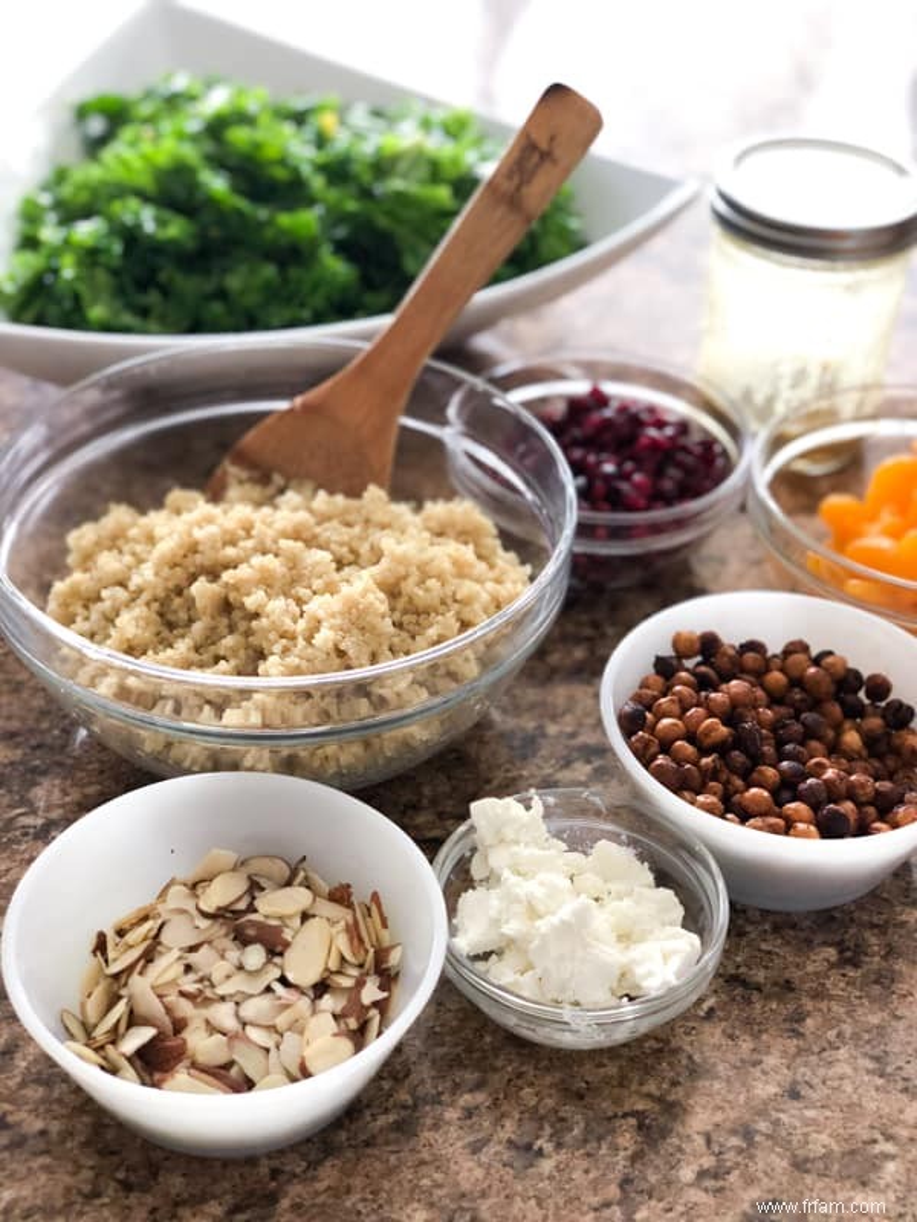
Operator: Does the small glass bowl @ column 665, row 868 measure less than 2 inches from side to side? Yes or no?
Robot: No.
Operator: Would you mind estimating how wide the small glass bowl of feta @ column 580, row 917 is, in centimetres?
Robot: 9.6 centimetres.
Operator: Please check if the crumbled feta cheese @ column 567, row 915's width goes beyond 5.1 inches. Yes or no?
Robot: No.
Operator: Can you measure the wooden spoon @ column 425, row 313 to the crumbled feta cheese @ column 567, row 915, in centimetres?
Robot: 27.7 centimetres.
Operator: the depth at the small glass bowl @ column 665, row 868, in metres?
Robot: 0.766 metres.
